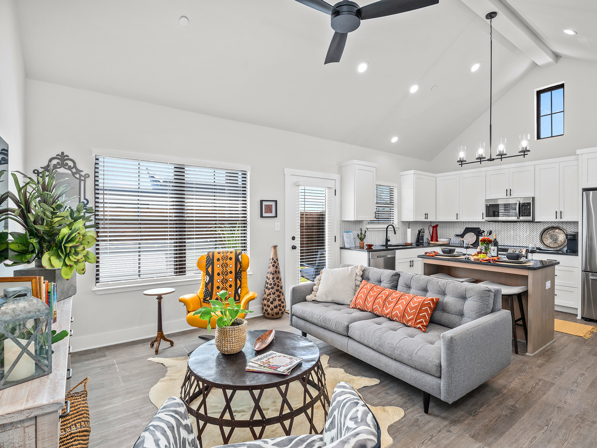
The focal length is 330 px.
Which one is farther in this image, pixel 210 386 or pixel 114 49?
pixel 114 49

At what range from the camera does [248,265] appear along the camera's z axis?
13.0ft

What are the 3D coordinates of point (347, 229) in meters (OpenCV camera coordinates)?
(0.87, 0.10, 5.72)

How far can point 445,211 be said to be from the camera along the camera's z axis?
6.53 m

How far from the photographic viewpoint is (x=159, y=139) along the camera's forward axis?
3.92 meters

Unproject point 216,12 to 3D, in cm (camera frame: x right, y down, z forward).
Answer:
(-76, -197, 308)

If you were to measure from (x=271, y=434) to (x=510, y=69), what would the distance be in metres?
6.27

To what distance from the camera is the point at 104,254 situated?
11.9 feet

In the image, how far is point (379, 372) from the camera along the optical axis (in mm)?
2879

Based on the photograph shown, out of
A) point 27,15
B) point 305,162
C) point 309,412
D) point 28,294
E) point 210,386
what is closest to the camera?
point 28,294

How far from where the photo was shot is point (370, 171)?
5685mm

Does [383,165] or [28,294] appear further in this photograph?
[383,165]

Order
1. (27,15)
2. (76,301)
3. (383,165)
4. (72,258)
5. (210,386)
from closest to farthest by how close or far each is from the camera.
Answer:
1. (72,258)
2. (210,386)
3. (27,15)
4. (76,301)
5. (383,165)

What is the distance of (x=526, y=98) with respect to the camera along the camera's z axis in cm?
563

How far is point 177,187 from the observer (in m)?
4.07

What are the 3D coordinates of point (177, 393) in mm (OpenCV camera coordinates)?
(-940, 1323, 2595)

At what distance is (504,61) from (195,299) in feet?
18.8

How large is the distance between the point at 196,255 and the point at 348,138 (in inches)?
124

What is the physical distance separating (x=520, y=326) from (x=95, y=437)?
160 inches

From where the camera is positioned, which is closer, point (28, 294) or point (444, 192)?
point (28, 294)

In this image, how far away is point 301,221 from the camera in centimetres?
512

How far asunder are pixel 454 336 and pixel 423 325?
554mm

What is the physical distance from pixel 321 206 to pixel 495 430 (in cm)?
382
